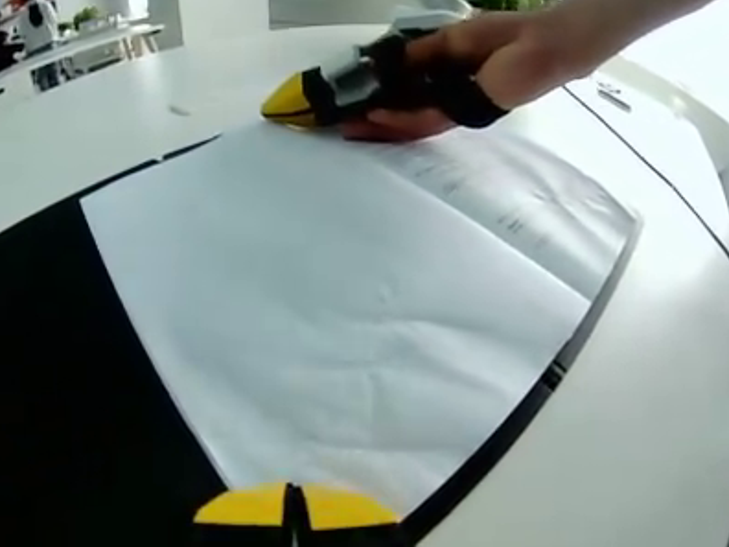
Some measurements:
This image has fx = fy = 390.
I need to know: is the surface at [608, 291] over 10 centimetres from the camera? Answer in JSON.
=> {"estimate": true}
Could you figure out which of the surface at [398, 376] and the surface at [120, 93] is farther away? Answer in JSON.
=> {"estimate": "surface at [120, 93]"}
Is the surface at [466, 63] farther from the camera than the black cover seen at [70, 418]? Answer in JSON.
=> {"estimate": true}
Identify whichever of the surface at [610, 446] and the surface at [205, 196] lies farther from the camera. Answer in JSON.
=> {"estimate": "surface at [205, 196]"}
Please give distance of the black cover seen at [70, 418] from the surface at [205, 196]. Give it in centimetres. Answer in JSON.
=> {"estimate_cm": 16.7}
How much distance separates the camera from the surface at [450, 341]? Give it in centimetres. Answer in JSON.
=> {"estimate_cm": 16.6}
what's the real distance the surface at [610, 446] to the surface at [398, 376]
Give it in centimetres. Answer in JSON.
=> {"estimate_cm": 10.8}
